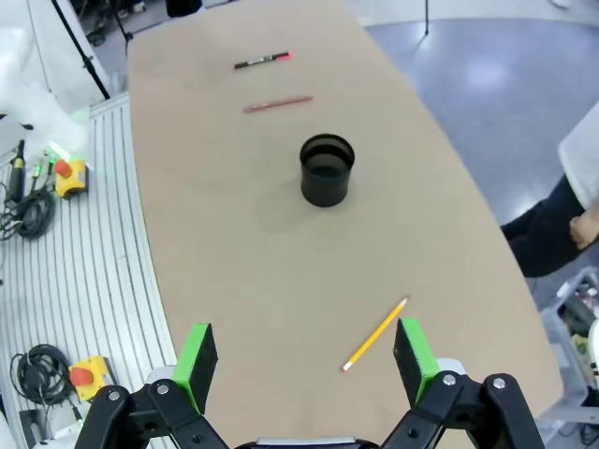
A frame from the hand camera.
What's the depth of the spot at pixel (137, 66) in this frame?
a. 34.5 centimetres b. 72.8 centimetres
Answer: b. 72.8 centimetres
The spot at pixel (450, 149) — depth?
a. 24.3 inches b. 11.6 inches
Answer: a. 24.3 inches
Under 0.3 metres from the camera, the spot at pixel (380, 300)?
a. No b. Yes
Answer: a. No
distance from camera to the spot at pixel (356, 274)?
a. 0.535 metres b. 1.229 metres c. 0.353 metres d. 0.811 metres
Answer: a. 0.535 metres
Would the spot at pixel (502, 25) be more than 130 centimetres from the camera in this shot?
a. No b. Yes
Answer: b. Yes
